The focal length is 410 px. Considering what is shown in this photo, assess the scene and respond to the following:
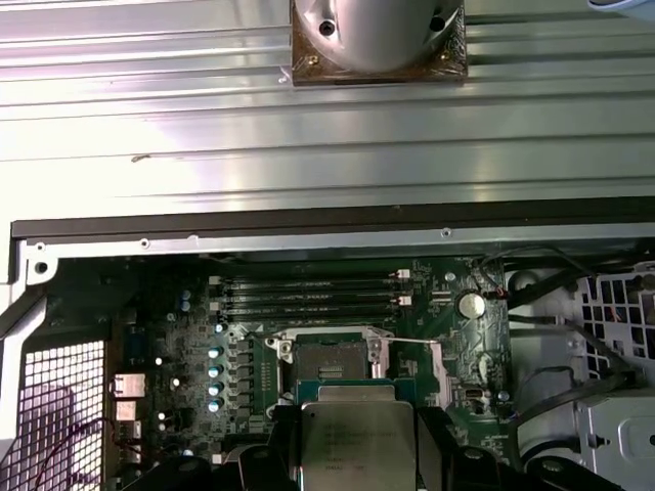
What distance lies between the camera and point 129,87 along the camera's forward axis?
1.250 ft

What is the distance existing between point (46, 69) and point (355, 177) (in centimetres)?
31.3

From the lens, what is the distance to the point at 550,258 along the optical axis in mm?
340

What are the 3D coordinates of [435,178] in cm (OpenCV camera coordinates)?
(9.6, -6.5, 36.0)

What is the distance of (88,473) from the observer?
10.73 inches

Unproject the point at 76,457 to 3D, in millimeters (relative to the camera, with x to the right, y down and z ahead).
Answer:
(-165, 136, 263)

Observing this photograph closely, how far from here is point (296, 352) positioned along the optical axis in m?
0.321

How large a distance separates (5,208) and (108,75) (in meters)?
0.157

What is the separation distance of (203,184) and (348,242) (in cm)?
23.1

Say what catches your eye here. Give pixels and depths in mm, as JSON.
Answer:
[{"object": "socket", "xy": [330, 360], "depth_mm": 319}, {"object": "chip", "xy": [356, 445], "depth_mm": 145}]

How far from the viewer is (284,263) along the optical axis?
1.089ft

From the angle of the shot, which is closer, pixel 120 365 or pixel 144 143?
pixel 120 365

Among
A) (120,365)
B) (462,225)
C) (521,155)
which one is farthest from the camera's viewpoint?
(521,155)

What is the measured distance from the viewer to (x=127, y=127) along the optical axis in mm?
377

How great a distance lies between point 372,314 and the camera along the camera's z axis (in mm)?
324

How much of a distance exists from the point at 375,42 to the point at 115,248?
26.3cm

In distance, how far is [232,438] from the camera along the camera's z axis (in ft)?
1.037

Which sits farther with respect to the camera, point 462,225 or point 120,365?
point 120,365
